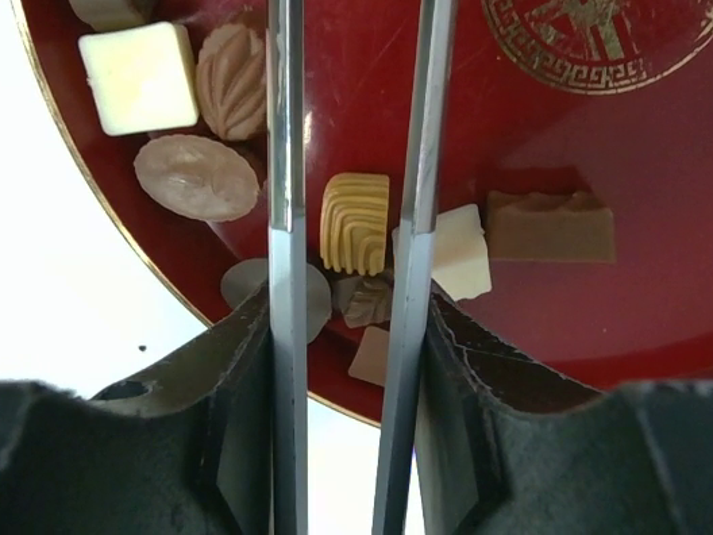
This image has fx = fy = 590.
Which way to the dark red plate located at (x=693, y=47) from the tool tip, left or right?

For the dark red plate located at (x=693, y=47), it's right.

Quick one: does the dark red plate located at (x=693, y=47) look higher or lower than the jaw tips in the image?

In the image, the dark red plate located at (x=693, y=47) appears higher than the jaw tips.

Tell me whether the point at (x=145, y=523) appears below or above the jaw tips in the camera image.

The point at (x=145, y=523) appears below the jaw tips in the camera image.

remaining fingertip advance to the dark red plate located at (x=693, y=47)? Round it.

The dark red plate located at (x=693, y=47) is 5 cm ahead.

